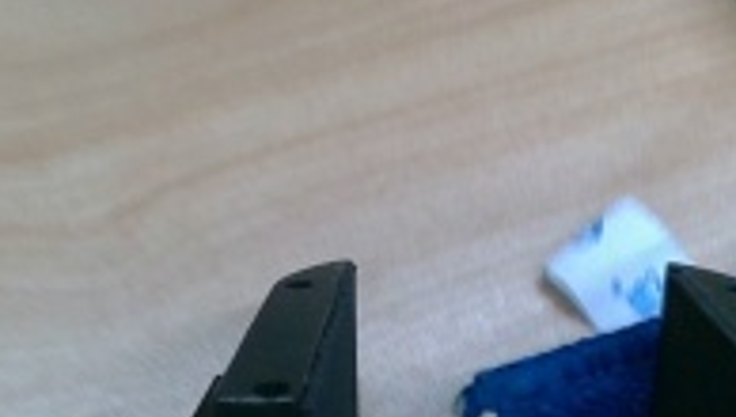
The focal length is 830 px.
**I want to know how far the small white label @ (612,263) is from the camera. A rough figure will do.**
About 13 centimetres.

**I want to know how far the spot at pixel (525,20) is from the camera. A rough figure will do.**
About 16 centimetres.

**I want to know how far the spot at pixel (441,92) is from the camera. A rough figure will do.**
About 15 centimetres.

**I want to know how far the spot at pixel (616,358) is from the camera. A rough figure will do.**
About 9 centimetres.

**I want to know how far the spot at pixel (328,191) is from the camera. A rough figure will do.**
About 13 centimetres.

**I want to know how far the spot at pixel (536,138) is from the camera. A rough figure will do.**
About 14 centimetres.

